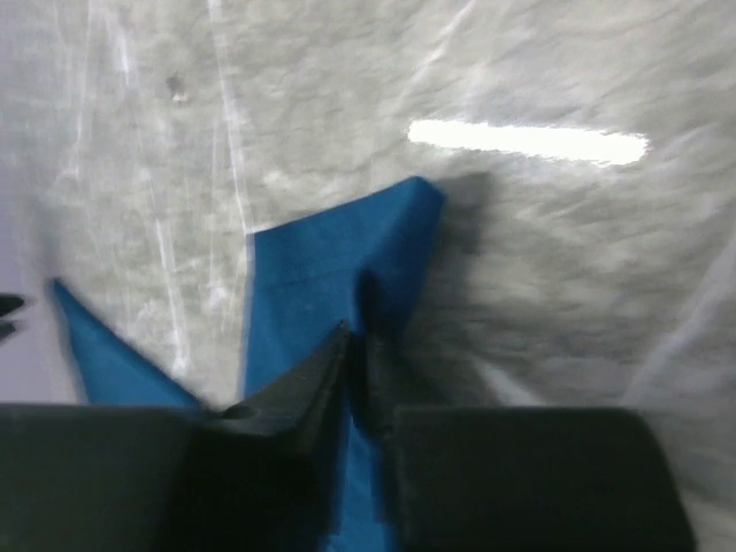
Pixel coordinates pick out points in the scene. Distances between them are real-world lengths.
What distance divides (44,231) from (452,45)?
1.674 ft

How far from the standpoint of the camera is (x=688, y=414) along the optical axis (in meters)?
0.109

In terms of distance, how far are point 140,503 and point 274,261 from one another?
0.173 meters

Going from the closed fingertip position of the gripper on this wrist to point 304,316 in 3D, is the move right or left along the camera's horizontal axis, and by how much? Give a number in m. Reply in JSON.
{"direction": "left", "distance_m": 0.026}

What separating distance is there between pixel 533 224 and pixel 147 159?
9.49 inches

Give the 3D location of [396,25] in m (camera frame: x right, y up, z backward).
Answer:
(0.006, 0.076, -0.138)

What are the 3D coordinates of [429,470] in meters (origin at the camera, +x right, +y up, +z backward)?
(0.004, -0.014, -0.031)

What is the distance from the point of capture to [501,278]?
134 mm

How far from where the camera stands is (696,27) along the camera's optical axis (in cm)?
9.2

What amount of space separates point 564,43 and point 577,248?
0.166 feet

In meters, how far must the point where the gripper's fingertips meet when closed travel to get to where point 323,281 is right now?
0.038

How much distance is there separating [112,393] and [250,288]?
11.24 inches

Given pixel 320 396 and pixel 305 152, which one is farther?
pixel 305 152

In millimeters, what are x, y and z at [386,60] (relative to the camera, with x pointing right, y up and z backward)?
(3, 68, -143)

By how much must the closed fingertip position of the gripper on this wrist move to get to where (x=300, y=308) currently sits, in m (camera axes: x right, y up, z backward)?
(-0.027, 0.004, -0.044)

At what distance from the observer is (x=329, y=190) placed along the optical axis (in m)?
0.174

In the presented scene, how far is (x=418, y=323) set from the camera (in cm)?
16.0

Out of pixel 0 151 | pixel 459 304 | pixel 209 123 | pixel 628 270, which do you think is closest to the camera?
pixel 628 270

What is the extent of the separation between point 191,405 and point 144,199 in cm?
14.0

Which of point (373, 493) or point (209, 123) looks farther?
point (209, 123)

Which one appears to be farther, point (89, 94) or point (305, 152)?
point (89, 94)

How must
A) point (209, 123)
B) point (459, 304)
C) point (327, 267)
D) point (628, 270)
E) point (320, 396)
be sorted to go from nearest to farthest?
1. point (320, 396)
2. point (628, 270)
3. point (459, 304)
4. point (327, 267)
5. point (209, 123)

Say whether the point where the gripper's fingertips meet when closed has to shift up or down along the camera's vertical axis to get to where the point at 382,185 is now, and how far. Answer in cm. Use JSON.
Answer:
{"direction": "up", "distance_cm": 4.9}

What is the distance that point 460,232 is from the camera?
0.140m

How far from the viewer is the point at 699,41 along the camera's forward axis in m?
0.092

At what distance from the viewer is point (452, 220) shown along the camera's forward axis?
0.141 metres

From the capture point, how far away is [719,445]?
106 mm
